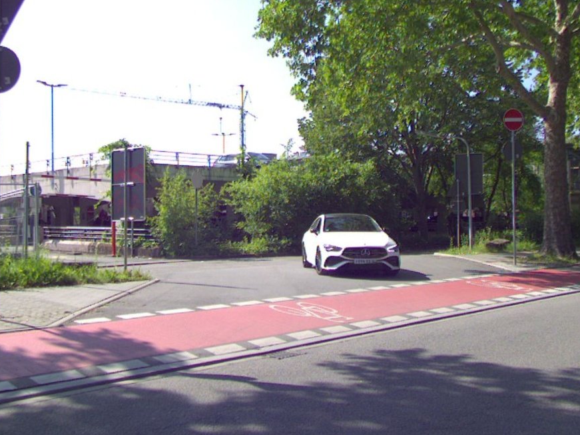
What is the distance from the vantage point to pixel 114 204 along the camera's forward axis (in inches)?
558

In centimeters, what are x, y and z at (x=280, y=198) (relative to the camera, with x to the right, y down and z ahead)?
(-48, -77, 2719)

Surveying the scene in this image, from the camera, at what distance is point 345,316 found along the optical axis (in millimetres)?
9946

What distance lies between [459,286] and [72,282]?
7.65m

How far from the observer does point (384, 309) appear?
10.8 meters

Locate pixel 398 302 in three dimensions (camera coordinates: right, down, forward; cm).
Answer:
(177, 138, 1146)

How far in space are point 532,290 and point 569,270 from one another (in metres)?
3.98

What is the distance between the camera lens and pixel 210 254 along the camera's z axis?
23217mm

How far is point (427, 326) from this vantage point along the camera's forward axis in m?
9.72

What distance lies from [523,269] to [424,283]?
488 cm

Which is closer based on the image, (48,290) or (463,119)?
(48,290)

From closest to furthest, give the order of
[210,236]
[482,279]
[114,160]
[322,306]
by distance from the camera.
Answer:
1. [322,306]
2. [114,160]
3. [482,279]
4. [210,236]

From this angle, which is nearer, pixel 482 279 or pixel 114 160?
pixel 114 160

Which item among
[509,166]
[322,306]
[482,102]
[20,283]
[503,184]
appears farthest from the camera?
[503,184]

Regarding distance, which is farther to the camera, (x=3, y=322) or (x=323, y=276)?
(x=323, y=276)

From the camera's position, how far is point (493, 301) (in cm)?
1230

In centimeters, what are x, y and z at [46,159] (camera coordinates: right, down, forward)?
(-1219, -278, 3174)

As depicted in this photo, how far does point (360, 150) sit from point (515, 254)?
55.6 ft

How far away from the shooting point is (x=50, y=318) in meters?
8.23

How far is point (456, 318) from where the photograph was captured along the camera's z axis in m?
10.5

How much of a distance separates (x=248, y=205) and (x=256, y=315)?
57.3 feet

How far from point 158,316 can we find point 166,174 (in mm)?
20695

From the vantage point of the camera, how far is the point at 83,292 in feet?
35.4
